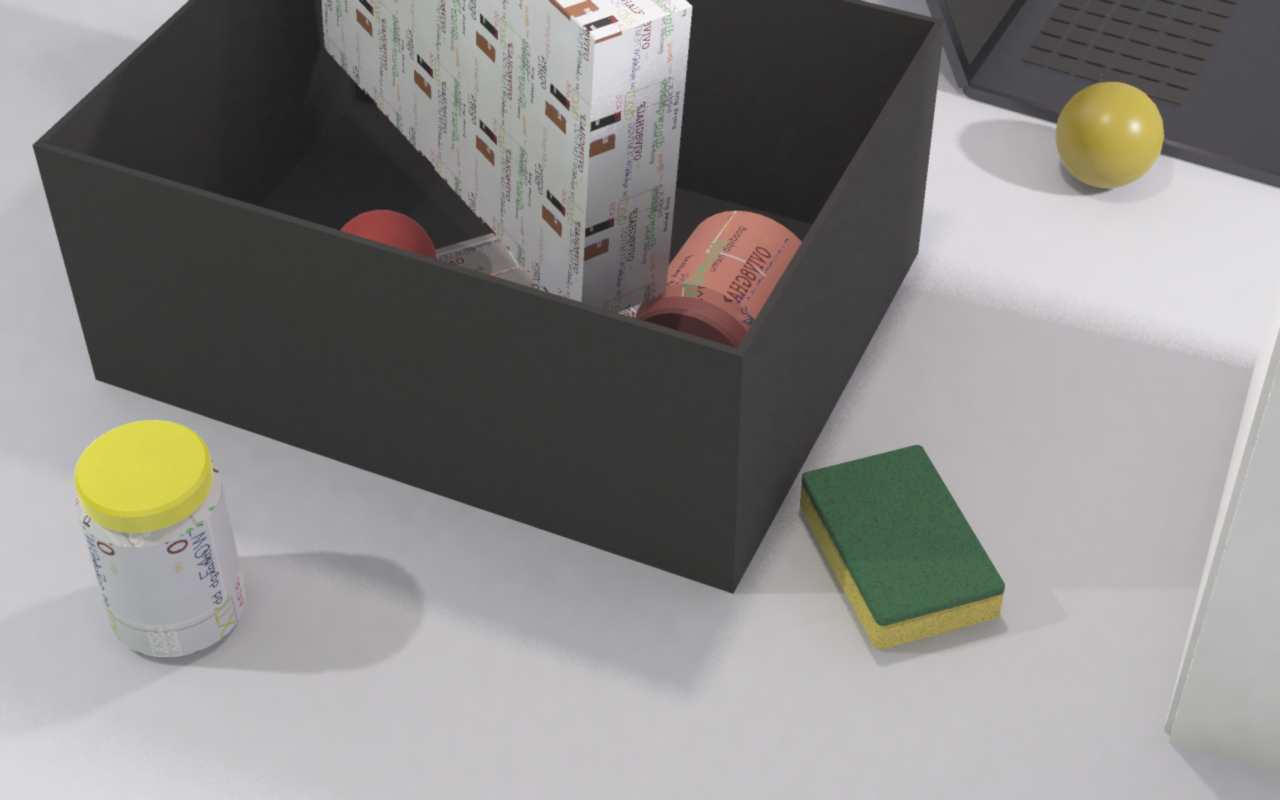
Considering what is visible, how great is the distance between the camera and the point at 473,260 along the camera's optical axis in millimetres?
1234

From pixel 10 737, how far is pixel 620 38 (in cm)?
45.3

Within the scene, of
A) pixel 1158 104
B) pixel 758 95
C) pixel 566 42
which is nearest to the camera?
pixel 566 42

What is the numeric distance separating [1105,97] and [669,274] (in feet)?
1.082

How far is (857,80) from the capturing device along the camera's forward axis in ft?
3.892

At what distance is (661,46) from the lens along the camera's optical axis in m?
0.977

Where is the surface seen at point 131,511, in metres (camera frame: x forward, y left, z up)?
(0.960, 0.239, -0.053)

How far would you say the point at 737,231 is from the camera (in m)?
1.131

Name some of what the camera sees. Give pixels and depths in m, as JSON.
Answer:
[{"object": "ball", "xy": [1109, 135], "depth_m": 1.254}, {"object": "jar", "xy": [159, 538], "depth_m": 0.971}]

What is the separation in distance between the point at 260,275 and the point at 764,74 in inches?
13.32

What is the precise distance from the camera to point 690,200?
4.238ft

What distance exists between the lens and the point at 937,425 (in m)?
1.151

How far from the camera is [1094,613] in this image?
105.2 cm

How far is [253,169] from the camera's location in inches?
50.07

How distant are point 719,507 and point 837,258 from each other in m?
0.148

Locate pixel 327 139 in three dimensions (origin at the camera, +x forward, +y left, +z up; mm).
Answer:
(1340, 206, 171)

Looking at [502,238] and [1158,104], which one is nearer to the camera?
[502,238]
